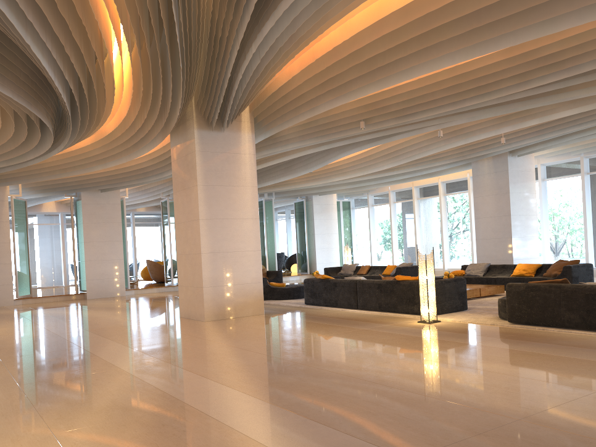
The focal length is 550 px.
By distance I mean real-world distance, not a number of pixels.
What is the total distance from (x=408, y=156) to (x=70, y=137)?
8379 mm

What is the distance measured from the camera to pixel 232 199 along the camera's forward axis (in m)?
10.5

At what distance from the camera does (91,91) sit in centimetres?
1041

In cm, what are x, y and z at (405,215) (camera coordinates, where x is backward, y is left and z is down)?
(-2234, -439, -31)

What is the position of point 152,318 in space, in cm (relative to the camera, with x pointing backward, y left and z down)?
(-1098, 291, 192)

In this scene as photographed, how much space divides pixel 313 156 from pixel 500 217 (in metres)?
5.56

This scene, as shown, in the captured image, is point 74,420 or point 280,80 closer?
point 74,420

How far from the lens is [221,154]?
10408 mm

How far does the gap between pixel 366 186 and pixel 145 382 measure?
55.5 ft

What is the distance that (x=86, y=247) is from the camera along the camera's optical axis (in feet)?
59.5

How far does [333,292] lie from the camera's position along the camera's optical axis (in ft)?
36.0

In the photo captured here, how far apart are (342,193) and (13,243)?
521 inches

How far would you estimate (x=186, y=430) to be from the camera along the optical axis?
3737 mm

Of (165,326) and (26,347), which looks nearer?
(26,347)

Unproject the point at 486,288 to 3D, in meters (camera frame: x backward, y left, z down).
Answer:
(-11.24, -3.92, 1.34)

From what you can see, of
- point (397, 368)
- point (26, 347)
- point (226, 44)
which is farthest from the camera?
point (26, 347)

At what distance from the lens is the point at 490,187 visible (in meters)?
15.7

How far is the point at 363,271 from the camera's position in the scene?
17553 mm

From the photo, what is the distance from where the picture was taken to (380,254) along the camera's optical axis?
77.5 feet

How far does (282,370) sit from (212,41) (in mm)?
4174

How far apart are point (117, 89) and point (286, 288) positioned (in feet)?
19.4

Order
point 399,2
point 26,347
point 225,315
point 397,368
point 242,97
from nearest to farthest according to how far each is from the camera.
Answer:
1. point 397,368
2. point 399,2
3. point 26,347
4. point 242,97
5. point 225,315

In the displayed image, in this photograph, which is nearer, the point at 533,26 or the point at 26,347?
the point at 533,26
